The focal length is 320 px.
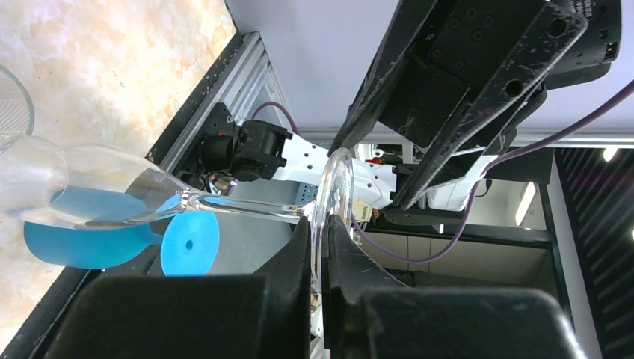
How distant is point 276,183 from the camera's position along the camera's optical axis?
2.656ft

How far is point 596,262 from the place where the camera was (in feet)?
9.856

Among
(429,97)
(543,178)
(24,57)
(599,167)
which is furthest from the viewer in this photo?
(599,167)

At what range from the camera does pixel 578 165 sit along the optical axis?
3.503 meters

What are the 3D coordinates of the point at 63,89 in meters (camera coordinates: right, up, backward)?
(-0.273, 0.095, -0.338)

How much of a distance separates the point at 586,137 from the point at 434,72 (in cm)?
70.5

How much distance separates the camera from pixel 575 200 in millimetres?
3440

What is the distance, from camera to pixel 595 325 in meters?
2.892

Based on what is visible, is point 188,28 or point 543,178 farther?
point 543,178

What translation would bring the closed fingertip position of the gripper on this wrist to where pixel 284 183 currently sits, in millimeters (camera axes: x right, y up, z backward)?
(-99, 9, -702)

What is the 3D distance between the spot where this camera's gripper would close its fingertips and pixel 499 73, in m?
0.117

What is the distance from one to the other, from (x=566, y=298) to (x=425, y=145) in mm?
3902

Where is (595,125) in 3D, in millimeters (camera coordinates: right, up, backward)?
(579, 115, -676)

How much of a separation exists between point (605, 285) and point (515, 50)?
376.9 centimetres

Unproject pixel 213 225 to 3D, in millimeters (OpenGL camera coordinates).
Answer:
(-109, -46, -323)

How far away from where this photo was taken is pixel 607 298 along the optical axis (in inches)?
110.92

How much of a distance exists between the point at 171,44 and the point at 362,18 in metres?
0.353

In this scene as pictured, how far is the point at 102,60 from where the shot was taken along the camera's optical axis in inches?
14.81

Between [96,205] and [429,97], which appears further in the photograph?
[429,97]

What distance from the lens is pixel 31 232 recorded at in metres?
0.308

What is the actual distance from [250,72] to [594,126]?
2.430 feet

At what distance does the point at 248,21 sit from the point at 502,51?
0.619 meters

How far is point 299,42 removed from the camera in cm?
69.6

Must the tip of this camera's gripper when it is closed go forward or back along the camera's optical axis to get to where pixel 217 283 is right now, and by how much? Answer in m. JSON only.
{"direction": "back", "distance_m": 0.115}

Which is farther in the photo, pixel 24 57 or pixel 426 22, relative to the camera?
pixel 24 57

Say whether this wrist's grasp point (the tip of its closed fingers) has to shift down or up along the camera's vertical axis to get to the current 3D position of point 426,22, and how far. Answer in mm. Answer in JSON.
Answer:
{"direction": "up", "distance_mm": 107}

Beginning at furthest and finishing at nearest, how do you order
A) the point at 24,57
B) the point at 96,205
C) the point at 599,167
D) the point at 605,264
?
the point at 599,167, the point at 605,264, the point at 24,57, the point at 96,205
